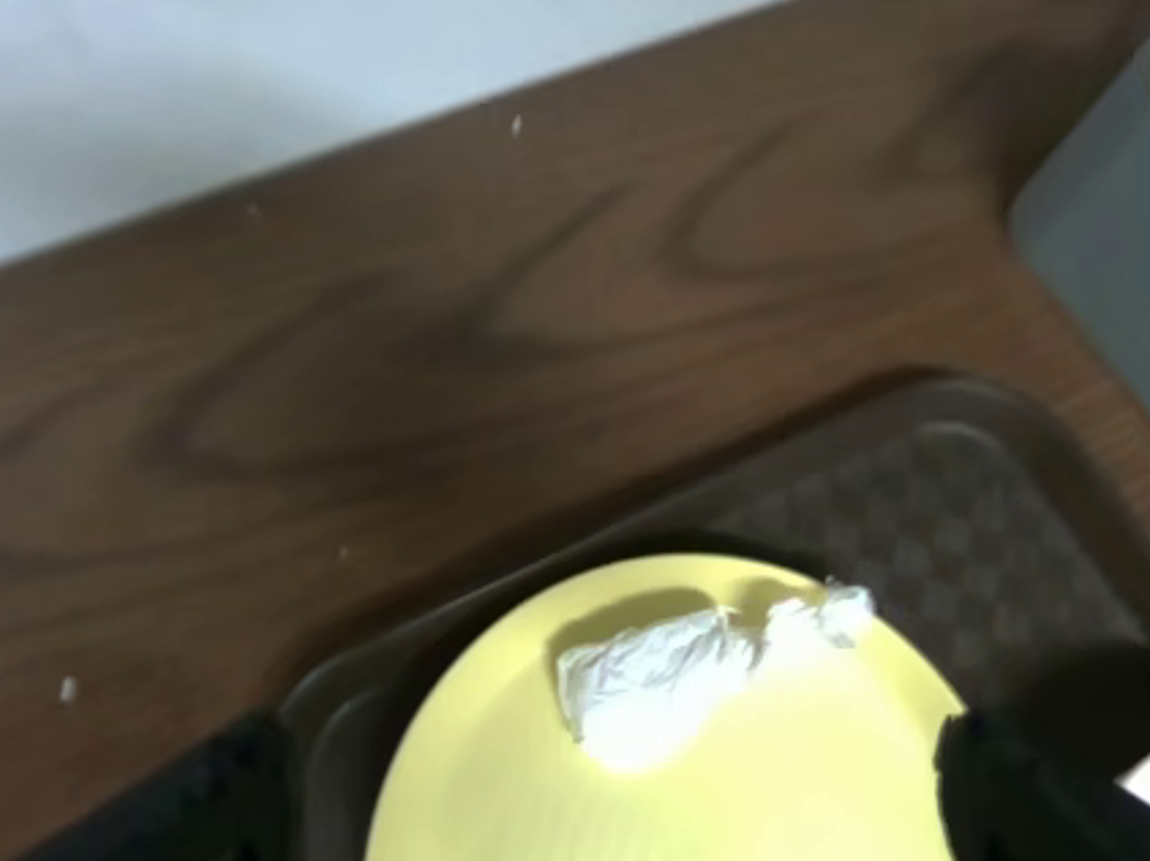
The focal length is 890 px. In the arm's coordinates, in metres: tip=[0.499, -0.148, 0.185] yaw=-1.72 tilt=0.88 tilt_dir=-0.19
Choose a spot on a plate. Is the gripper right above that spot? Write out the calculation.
Plate: at (666, 837)
Where the gripper would land: (576, 811)
Gap right in the image ≈ 0.026 m
Gap up in the image ≈ -0.007 m
Image right, in the arm's axes = (cos(yaw), sin(yaw)) = (cos(-1.72), sin(-1.72)) = (-0.149, -0.989)
Image up, in the arm's axes = (-sin(yaw), cos(yaw)) = (0.989, -0.149)
Move = gap right * image right + gap up * image up = 0.026 * (-0.149, -0.989) + (-0.007) * (0.989, -0.149) = (-0.011, -0.025) m
Goal = tip + move = (0.499, -0.148) + (-0.011, -0.025) = (0.488, -0.173) m
Distance to move = sqrt((-0.011)^2 + (-0.025)^2) = 0.027 m
Lined up (within 0.02 m)? 0.027 >= 0.02, so no
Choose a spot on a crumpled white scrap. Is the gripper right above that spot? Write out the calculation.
Crumpled white scrap: at (679, 666)
Where the gripper would land: (576, 811)
Gap right in the image ≈ 0.028 m
Gap up in the image ≈ 0.040 m
Image right, in the arm's axes = (cos(yaw), sin(yaw)) = (cos(-1.72), sin(-1.72)) = (-0.149, -0.989)
Image up, in the arm's axes = (-sin(yaw), cos(yaw)) = (0.989, -0.149)
Move = gap right * image right + gap up * image up = 0.028 * (-0.149, -0.989) + 0.040 * (0.989, -0.149) = (0.035, -0.034) m
Goal = tip + move = (0.499, -0.148) + (0.035, -0.034) = (0.534, -0.182) m
Distance to move = sqrt(0.035^2 + (-0.034)^2) = 0.049 m
Lined up (within 0.02 m)? 0.049 >= 0.02, so no
